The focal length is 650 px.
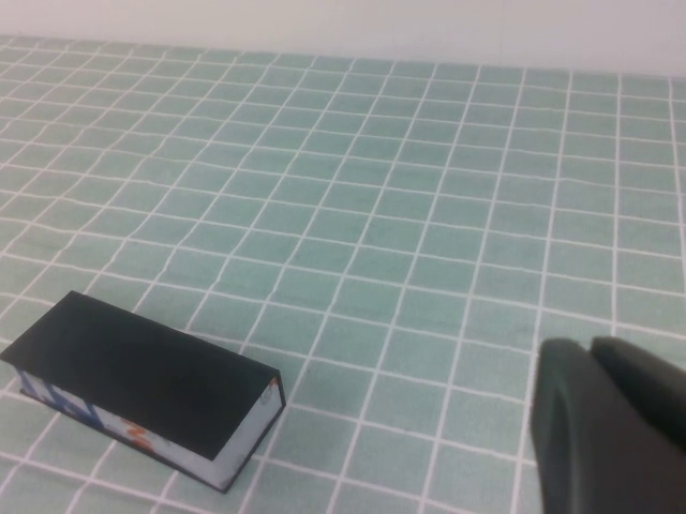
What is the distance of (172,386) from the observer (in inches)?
15.52

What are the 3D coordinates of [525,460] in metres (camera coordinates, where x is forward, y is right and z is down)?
(0.388, 0.109, 0.113)

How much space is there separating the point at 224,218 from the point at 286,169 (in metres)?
0.09

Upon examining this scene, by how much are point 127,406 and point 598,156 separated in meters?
0.47

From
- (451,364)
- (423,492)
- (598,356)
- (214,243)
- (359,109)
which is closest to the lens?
(598,356)

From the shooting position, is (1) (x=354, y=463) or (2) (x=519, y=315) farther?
(2) (x=519, y=315)

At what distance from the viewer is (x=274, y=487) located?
38.9 cm

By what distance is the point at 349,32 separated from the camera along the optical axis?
790mm

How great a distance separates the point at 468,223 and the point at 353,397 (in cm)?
20.7

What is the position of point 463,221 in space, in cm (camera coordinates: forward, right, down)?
(56.3, 10.6, -4.3)

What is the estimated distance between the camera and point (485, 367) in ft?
1.45

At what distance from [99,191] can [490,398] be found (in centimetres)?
43.8

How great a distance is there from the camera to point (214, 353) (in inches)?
16.08

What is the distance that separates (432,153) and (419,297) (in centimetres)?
20.6

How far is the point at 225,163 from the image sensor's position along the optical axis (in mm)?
670

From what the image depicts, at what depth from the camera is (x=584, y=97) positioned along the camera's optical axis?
69.8 cm

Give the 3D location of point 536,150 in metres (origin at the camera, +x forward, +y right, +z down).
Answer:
(0.634, 0.190, -0.117)

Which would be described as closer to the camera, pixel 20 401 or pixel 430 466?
pixel 430 466

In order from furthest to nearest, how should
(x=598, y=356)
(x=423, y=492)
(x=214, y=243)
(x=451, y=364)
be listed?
(x=214, y=243), (x=451, y=364), (x=423, y=492), (x=598, y=356)

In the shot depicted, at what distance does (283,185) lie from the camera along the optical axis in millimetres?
631

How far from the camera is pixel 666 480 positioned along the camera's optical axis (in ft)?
0.24

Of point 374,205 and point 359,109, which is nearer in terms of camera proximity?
point 374,205

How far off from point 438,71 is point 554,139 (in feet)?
0.64
